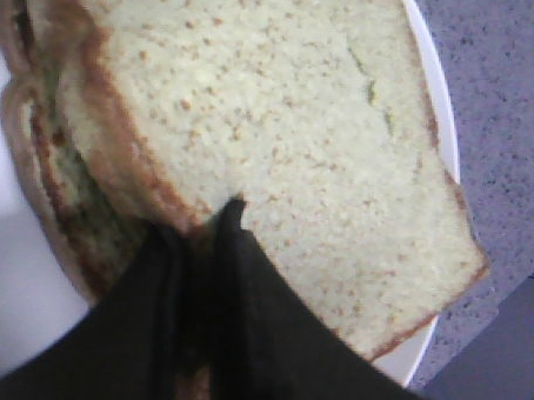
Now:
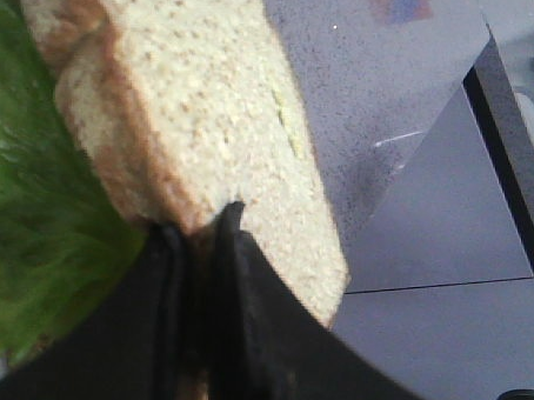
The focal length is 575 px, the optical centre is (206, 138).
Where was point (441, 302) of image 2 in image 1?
out of view
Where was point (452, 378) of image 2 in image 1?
out of view
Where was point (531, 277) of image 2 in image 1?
out of view
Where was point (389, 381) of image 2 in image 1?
on the gripper
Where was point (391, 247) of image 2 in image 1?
out of view
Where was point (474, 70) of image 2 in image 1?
out of view
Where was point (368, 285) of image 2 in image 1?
out of view
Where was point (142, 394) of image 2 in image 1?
on the gripper
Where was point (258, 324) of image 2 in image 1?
on the gripper
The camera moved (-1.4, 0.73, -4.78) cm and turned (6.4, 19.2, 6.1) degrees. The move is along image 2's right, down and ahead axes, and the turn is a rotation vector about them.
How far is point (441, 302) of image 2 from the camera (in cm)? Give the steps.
Match in image 1: out of view, so can't triangulate
Estimated depth ≈ 101.4 cm
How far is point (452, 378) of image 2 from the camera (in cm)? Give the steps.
Match in image 1: out of view, so can't triangulate
Estimated depth ≈ 106.3 cm
